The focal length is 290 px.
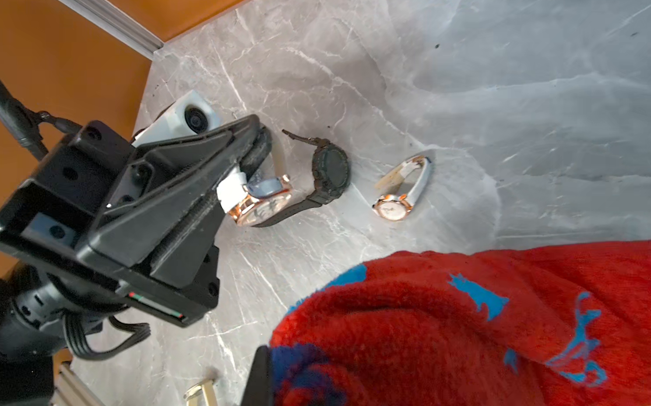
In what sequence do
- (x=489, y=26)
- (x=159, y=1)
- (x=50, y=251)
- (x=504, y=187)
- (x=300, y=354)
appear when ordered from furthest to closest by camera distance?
(x=159, y=1), (x=489, y=26), (x=504, y=187), (x=50, y=251), (x=300, y=354)

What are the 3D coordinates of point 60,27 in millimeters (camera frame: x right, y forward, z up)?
(-559, 573, 344)

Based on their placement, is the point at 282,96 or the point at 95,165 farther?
the point at 282,96

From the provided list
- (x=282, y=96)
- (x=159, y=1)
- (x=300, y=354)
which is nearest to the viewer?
(x=300, y=354)

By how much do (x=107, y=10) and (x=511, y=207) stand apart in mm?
855

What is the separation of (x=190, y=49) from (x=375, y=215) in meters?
0.558

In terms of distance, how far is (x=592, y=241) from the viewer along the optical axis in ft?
0.741

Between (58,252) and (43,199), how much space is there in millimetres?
22

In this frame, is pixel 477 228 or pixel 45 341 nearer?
pixel 45 341

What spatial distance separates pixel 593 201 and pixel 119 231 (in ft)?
0.990

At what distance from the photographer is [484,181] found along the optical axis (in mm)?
269

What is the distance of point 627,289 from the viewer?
0.193 meters

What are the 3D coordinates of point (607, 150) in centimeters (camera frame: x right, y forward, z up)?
(20.6, 23.3, 3.6)

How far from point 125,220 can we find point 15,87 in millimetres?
688

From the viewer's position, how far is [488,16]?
0.300 m

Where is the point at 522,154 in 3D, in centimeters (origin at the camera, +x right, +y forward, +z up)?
(16.3, 26.0, 3.8)

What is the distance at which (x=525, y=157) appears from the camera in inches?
10.15

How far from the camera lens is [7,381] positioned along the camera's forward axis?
158 millimetres

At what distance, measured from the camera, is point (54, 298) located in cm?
13.5

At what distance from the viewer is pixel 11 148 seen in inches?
20.32

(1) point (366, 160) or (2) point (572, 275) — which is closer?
(2) point (572, 275)

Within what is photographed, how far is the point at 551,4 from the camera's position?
0.902ft

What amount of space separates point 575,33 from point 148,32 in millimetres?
828
